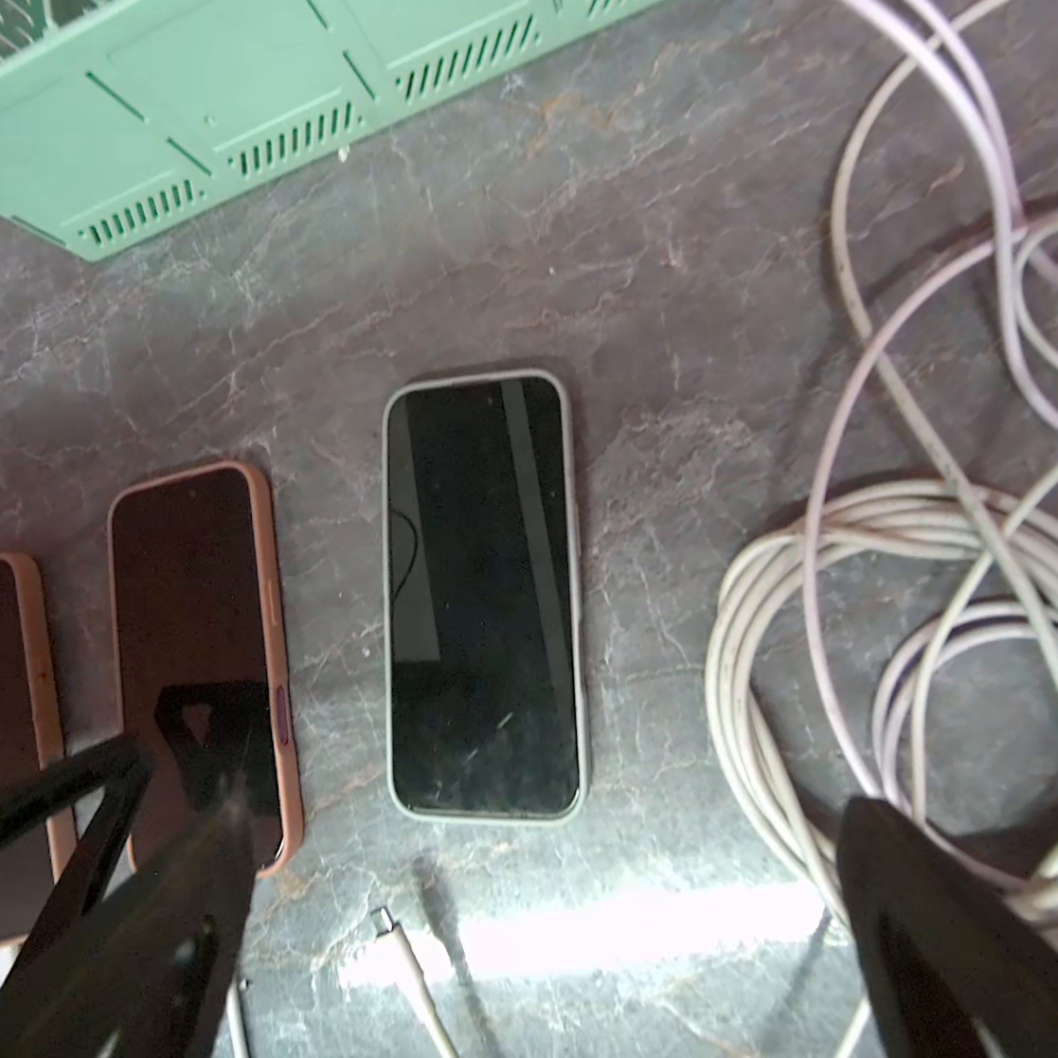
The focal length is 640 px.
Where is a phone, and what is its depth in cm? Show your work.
Pixel: (481, 527)
Edges: (385, 602), (579, 594)
Size in pixels = √((579 − 385)² + (602 − 594)²) = 194 px
True size ≈ 7.6 cm
Distance from the camera = focal length × true size / size in pixels = 640 × 7.6 / 194 = 25.1 cm
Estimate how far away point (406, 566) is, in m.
0.25
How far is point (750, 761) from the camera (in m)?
0.20
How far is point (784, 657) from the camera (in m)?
0.22
